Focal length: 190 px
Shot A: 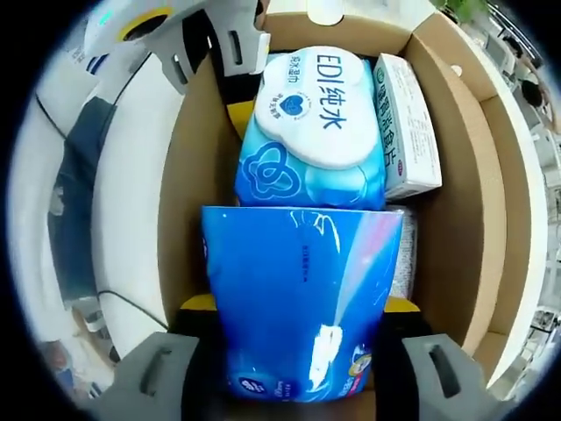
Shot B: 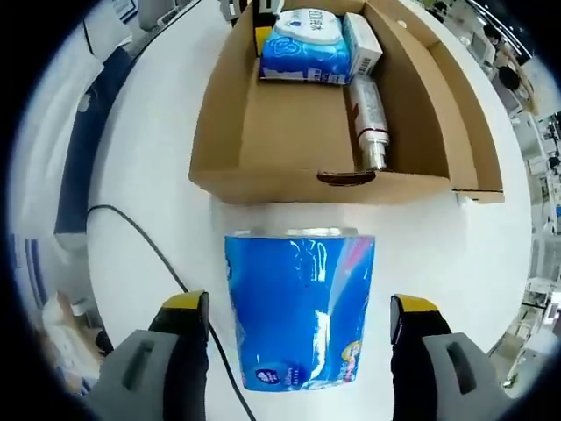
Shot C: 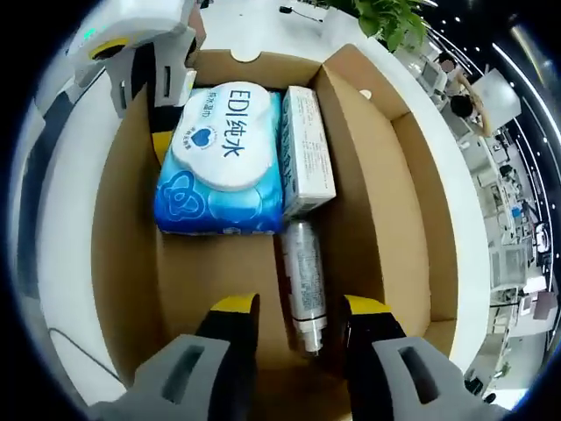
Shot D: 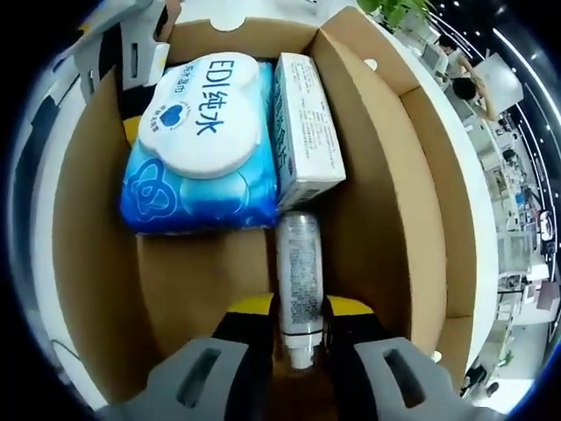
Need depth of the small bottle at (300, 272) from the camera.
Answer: 10.4 centimetres
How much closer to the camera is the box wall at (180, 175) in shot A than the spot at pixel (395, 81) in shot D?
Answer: 7.8 centimetres
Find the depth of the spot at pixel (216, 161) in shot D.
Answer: 7.8 centimetres
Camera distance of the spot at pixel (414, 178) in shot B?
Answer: 8.0 centimetres
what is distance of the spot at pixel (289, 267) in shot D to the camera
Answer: 10.4 centimetres
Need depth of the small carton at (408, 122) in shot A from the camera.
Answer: 8.8 centimetres
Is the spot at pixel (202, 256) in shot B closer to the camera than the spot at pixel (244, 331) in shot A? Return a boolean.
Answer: false
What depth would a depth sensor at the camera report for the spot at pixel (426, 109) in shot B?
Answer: 9.5 centimetres
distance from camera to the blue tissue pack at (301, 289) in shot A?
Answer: 7.0 centimetres
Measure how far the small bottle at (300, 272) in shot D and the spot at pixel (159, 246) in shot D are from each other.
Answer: 10.5 centimetres
